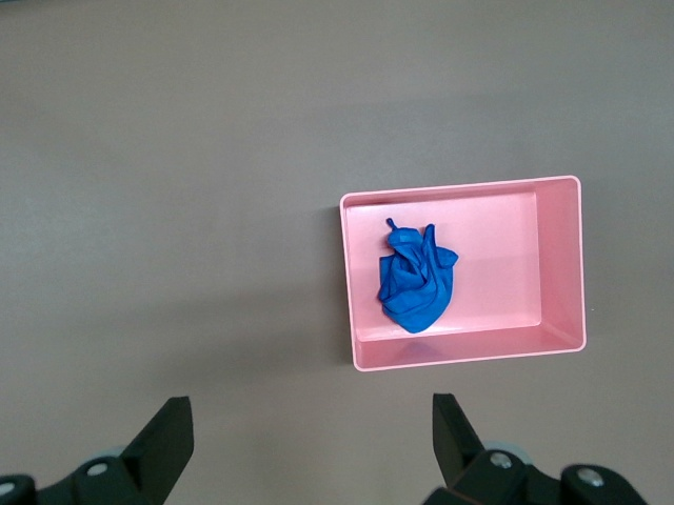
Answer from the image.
Query: Does the surface at 259,383 lie beyond 92 centimeters of the camera? Write 1 for yes and 0 for no.
Result: 0
Query: Find the bin. Give the pixel, then the depth in centimeters.
Result: 507,284, 64.5 centimeters
Query: I need the actual distance from the surface at 205,365 to the surface at 289,301, not the on-screen one.
Result: roughly 16.9 centimeters
